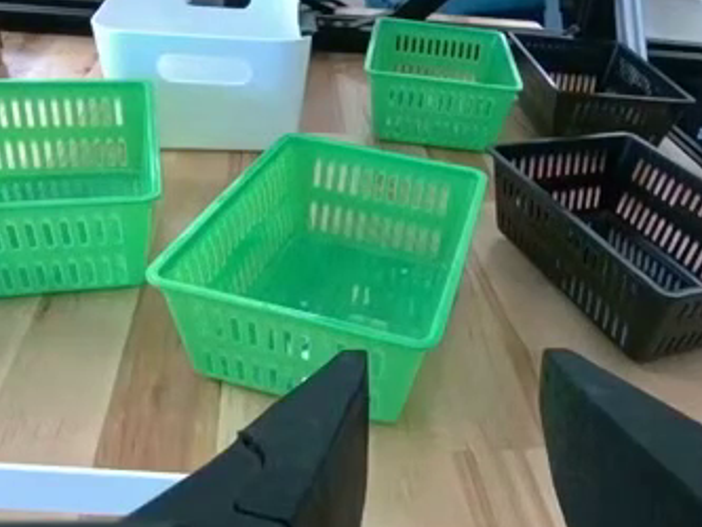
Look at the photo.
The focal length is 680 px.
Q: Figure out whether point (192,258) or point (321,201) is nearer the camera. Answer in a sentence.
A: I'd say point (192,258).
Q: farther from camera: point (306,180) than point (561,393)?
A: yes
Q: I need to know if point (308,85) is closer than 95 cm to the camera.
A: yes
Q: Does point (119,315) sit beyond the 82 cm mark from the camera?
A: no
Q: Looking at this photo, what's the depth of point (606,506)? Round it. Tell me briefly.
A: About 8 cm from the camera.
